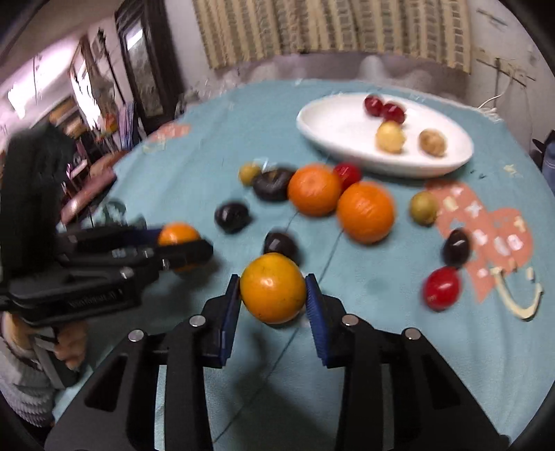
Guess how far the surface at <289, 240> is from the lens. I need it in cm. 14.6 cm
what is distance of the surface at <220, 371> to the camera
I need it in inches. 4.3 in
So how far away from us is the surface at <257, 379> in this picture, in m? 0.103 m
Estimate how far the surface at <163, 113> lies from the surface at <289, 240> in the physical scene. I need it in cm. 172.4 cm
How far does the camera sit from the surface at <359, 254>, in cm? 14.9 cm
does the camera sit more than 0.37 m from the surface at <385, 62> yes
